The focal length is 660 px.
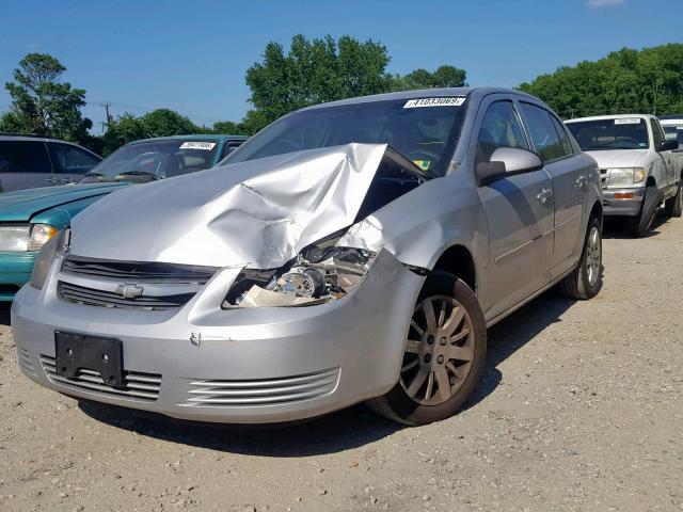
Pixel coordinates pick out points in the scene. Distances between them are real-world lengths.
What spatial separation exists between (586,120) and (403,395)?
8.60 metres

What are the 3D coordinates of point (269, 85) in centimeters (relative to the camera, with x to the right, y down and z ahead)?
(-786, -1857, 7250)

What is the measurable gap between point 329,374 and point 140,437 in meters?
1.12

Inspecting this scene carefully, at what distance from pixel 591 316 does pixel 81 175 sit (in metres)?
6.13

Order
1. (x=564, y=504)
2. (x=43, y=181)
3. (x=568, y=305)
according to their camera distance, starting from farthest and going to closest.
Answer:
(x=43, y=181) > (x=568, y=305) > (x=564, y=504)

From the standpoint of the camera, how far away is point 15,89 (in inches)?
2359

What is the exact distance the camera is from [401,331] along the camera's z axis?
284 cm

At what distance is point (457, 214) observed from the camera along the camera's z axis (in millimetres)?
3312

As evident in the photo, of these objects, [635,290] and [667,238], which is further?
[667,238]

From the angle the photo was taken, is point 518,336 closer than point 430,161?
No

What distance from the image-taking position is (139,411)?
8.95ft

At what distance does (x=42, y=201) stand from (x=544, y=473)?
4.05 metres

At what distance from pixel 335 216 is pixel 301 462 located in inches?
42.7

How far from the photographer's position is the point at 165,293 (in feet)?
8.87

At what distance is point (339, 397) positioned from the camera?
8.77ft

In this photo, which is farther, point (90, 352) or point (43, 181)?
point (43, 181)

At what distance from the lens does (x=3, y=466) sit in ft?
9.50

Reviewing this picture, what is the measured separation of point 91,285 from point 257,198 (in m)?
0.82

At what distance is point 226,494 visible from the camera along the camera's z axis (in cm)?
262

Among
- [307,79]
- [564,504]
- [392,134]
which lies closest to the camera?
[564,504]

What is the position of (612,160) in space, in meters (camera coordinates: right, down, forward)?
(3.78, -1.34, 9.29)

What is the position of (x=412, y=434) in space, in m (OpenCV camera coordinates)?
(0.33, 0.84, 3.11)

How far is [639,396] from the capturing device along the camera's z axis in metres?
3.54
